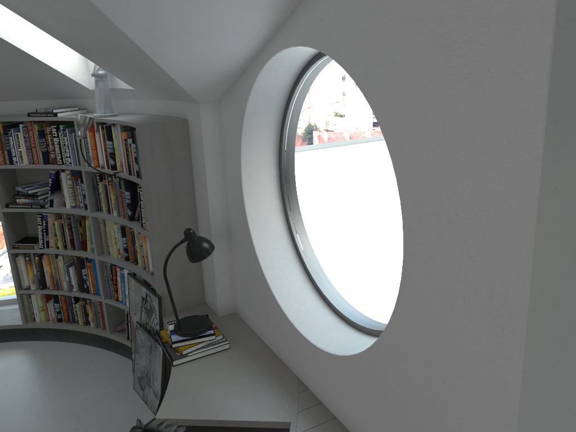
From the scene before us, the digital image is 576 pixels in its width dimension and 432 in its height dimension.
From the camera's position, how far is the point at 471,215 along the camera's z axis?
4.89 feet

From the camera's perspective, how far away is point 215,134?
319 cm

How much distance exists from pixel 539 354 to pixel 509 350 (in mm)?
89

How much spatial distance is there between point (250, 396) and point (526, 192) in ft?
6.23

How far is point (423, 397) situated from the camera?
72.2 inches

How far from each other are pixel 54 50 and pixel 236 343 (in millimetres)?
2543

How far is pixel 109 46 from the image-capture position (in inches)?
102

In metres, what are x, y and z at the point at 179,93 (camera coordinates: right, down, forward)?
(-0.68, -0.67, 3.09)

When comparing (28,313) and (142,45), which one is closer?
(142,45)

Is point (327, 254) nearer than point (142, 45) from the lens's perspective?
No

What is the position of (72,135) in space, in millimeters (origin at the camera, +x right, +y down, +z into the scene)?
(-1706, -517, 3953)

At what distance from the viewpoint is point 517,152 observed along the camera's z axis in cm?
131

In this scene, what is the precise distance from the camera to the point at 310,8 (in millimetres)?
2064

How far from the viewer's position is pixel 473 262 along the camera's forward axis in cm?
151

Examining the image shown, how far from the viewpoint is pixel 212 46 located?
234 cm

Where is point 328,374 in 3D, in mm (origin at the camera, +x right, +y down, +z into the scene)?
(202, 859, 2464)

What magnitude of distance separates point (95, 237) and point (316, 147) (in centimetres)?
1653

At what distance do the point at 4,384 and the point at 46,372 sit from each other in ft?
1.01

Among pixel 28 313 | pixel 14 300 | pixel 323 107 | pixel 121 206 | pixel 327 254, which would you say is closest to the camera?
pixel 121 206

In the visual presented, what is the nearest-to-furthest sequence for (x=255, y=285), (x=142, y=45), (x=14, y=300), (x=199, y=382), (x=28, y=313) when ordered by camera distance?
(x=142, y=45), (x=199, y=382), (x=255, y=285), (x=28, y=313), (x=14, y=300)

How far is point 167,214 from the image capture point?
3435 millimetres

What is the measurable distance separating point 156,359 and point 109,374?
825 mm

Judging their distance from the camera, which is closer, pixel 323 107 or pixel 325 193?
pixel 325 193
